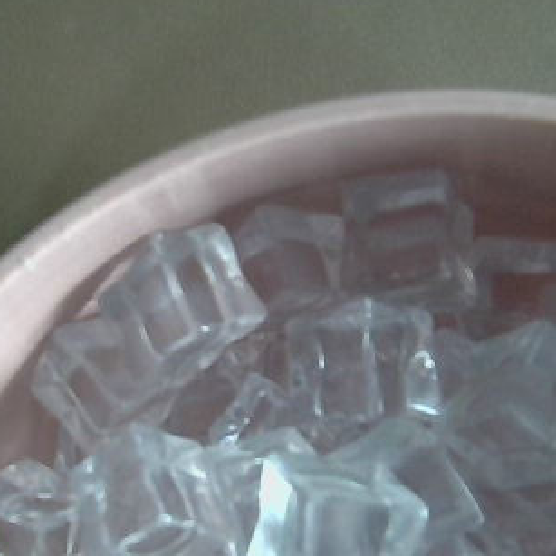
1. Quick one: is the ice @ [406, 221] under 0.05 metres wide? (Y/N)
Y
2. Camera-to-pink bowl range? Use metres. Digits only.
0.137
